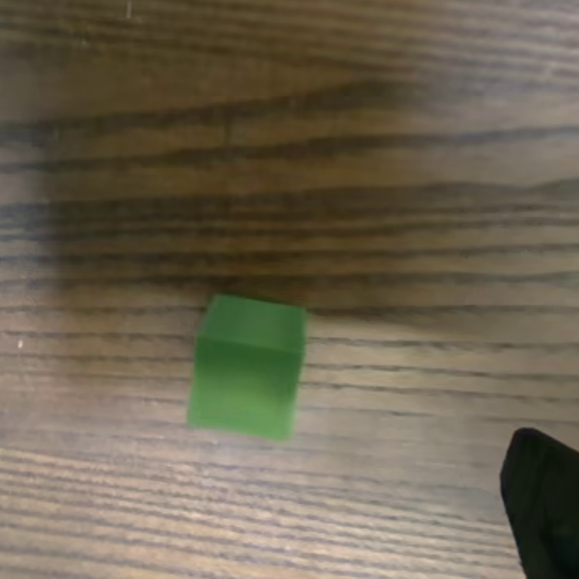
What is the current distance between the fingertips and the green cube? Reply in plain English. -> The green cube is located 25 mm from the end effector's fingertips.
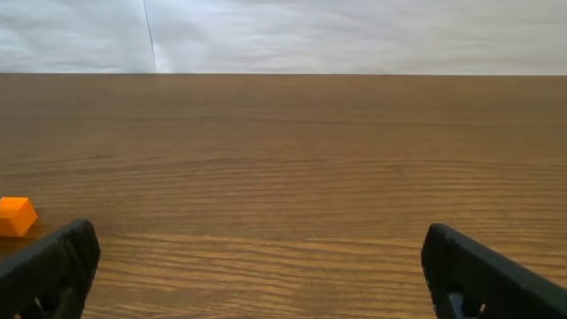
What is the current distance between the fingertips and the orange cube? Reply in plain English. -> The orange cube is located 312 mm from the end effector's fingertips.
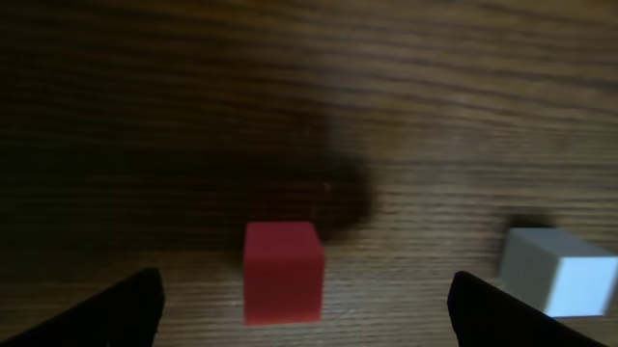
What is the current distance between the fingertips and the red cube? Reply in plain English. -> The red cube is located 10 mm from the end effector's fingertips.
